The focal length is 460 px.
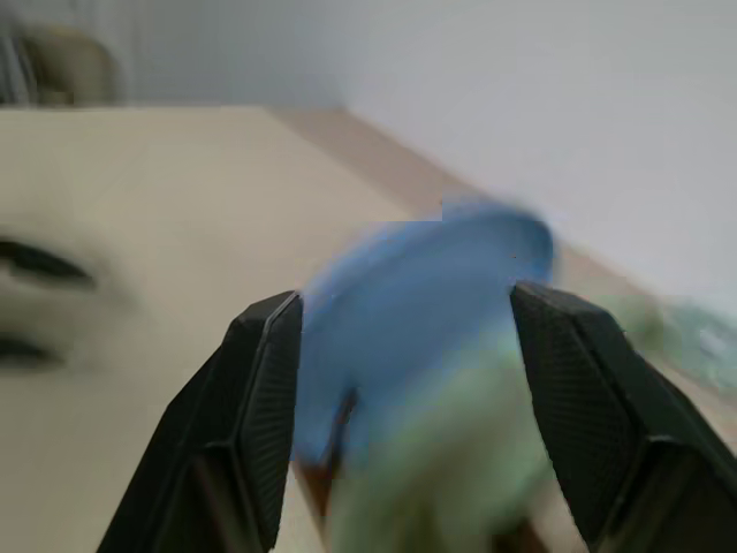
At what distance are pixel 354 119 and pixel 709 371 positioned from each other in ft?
2.25

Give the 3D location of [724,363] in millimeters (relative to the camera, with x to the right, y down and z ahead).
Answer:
(394, 96, 488)

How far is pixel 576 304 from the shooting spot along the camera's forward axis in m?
0.08

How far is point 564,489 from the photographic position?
7.7 centimetres

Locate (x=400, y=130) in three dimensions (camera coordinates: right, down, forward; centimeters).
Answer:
(6.8, -26.0, 81.7)

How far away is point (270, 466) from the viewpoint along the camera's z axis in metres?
0.07

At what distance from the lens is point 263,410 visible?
0.07m

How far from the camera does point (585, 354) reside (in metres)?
0.07

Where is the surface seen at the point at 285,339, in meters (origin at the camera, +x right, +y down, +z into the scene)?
(-0.014, 0.012, 0.082)

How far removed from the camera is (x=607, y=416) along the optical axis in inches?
2.54

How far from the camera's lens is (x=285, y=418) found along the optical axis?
7.8 cm

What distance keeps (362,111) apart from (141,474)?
87.0 cm

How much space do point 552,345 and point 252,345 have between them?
0.05 metres

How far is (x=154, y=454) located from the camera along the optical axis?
5.9 centimetres

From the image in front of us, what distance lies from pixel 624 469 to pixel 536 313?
34mm

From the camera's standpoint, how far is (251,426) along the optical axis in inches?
2.46
